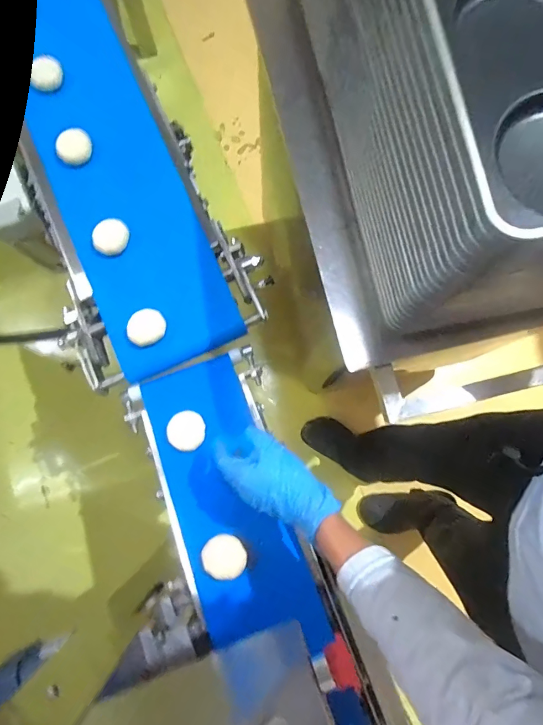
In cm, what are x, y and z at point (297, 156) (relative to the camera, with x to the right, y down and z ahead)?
(3.7, -29.1, 57.9)

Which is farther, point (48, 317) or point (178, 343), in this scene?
point (48, 317)

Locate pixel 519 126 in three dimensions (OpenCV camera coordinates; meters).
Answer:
(0.187, -0.178, 0.309)

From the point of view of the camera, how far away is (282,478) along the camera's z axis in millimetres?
455

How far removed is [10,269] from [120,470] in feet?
2.506

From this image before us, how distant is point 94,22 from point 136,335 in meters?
0.533

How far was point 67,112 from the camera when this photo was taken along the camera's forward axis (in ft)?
2.231

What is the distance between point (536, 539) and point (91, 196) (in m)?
0.771

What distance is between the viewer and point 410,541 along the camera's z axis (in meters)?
1.210

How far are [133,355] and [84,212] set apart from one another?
0.255m

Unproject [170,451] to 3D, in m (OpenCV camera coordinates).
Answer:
(-0.147, 0.128, 0.592)

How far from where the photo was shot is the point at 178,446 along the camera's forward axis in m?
0.594

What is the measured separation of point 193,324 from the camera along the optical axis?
2.079ft

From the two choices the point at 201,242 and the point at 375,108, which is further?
the point at 201,242

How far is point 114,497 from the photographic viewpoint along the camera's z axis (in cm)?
119.5

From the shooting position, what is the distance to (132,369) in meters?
0.631

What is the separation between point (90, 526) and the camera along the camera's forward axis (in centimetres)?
115.2

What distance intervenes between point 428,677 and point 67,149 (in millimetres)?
827

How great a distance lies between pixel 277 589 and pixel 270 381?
0.781m

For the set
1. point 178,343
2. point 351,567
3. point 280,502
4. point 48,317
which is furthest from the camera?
point 48,317

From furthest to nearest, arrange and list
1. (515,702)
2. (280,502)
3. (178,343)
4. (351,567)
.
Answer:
(178,343) → (280,502) → (351,567) → (515,702)

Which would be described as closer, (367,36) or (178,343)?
(367,36)

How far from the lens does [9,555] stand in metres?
1.216
